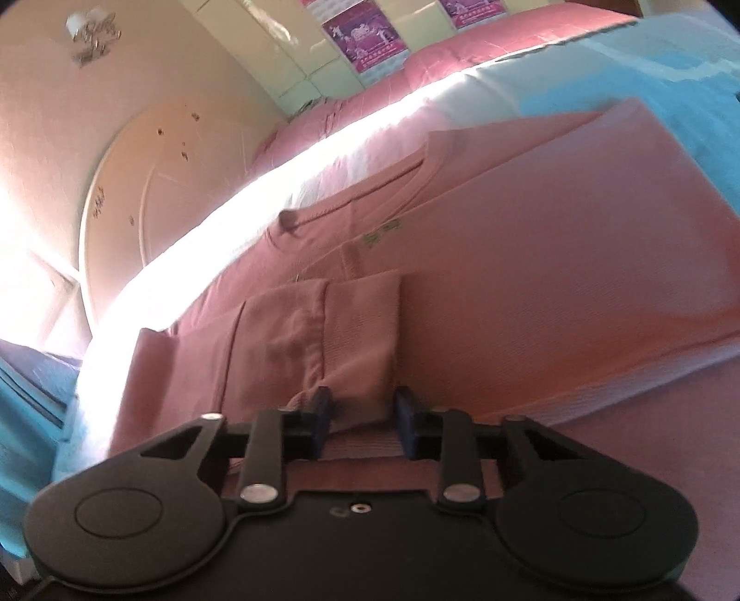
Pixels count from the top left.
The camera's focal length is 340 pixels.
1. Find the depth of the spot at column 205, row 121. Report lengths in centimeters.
134.5cm
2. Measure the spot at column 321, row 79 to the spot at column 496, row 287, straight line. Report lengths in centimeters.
240.6cm
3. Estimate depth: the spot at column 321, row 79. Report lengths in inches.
75.7in
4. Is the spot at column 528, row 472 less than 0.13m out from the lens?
yes
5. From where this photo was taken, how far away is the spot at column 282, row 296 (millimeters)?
227mm
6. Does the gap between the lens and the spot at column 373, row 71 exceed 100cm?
yes
